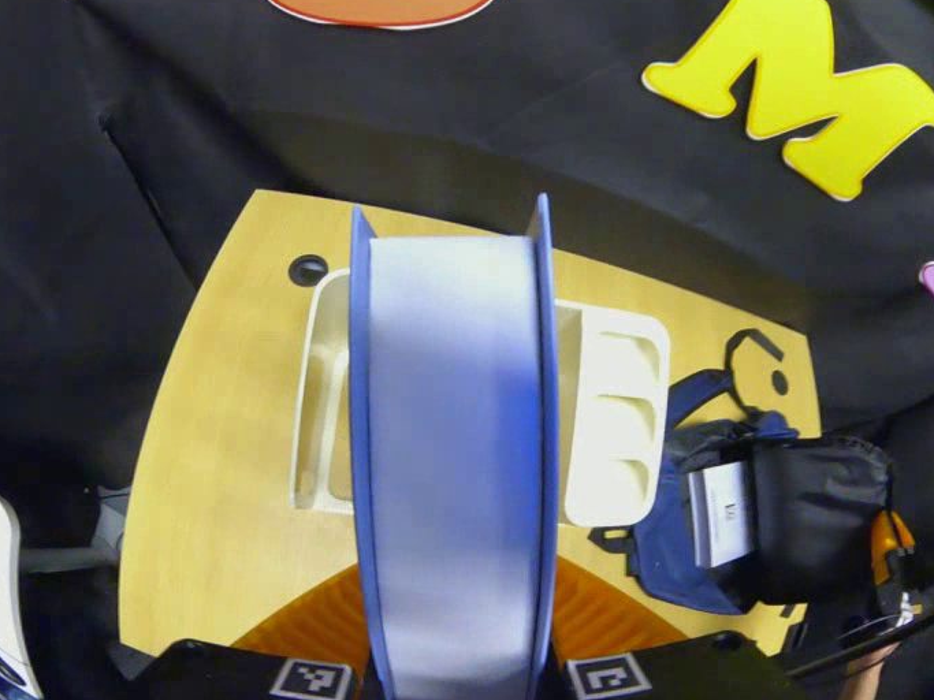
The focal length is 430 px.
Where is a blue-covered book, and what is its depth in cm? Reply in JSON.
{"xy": [451, 475], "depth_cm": 9.5}
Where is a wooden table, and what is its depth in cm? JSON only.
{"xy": [208, 475], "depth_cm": 41.6}
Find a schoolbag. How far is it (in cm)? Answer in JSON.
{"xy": [756, 514], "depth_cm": 46.7}
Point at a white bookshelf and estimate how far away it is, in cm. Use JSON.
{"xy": [614, 424], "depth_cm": 38.4}
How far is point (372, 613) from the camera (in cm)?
8.7
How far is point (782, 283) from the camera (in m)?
0.565
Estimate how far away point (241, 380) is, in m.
0.465
